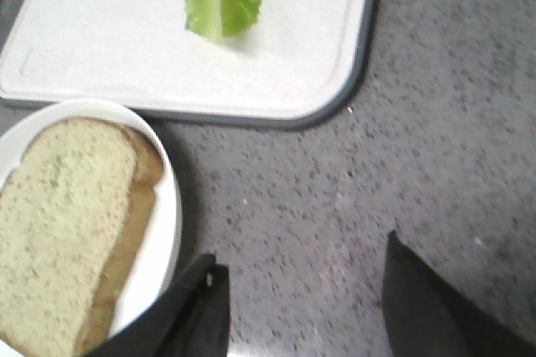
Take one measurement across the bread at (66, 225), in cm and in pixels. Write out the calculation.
Actual size ≈ 14.0 cm
Edge pixels: (21, 351), (105, 122)
Size in pixels = √((105 - 21)² + (351 - 122)²) = 244 px
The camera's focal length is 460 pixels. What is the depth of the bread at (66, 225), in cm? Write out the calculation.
Depth = focal length · actual size / size in pixels = 460 · 14.0 / 244 = 26.4 cm
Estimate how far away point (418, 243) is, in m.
0.228
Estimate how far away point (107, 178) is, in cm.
27.6
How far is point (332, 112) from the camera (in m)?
0.267
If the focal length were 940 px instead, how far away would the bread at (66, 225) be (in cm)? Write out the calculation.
Depth = focal length · actual size / size in pixels = 940 · 14.0 / 244 = 53.9 cm
